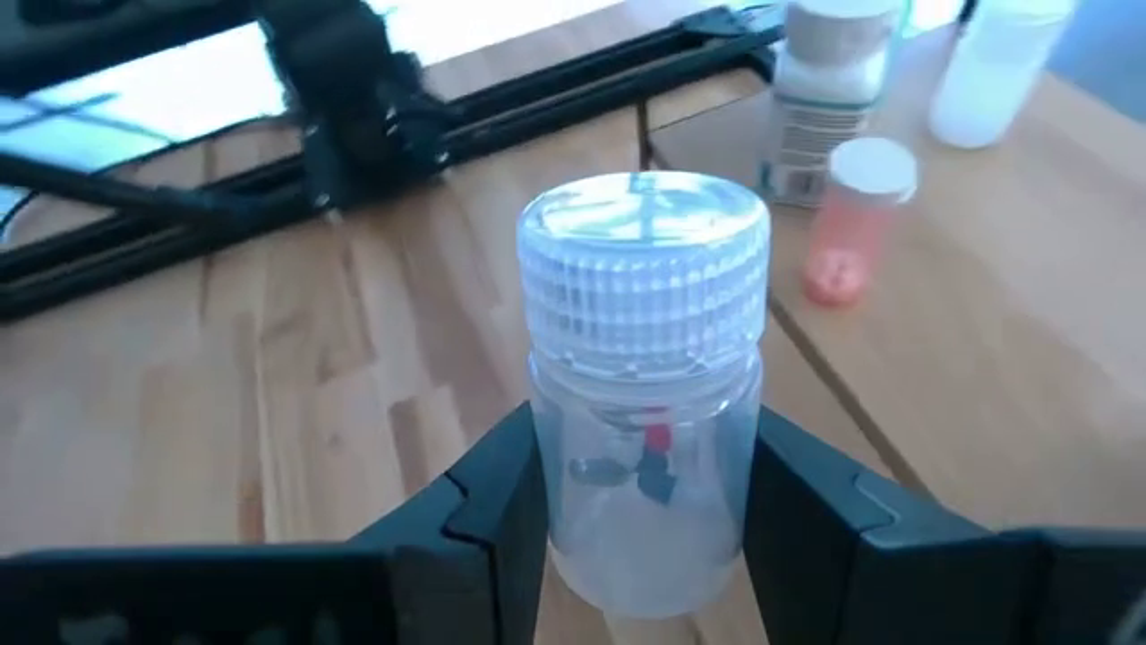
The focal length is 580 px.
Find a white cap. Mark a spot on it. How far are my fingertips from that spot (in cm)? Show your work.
Where the fingertips would meet: pixel (641, 422), depth ≈ 10.9 cm
White cap: pixel (645, 269), depth ≈ 7.1 cm
Forward = object depth - fingertip depth = 7.1 - 10.9 = -3.8 cm
Right of the fingertips ≈ -0.3 cm
Down from the fingertips ≈ -2.5 cm
Straight-line distance = √(forward² + right² + down²) = √((-3.8)² + (-0.3)² + (-2.5)²) = 4.6 cm
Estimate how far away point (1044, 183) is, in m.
0.244
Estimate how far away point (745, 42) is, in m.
0.554
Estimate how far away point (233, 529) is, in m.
0.352
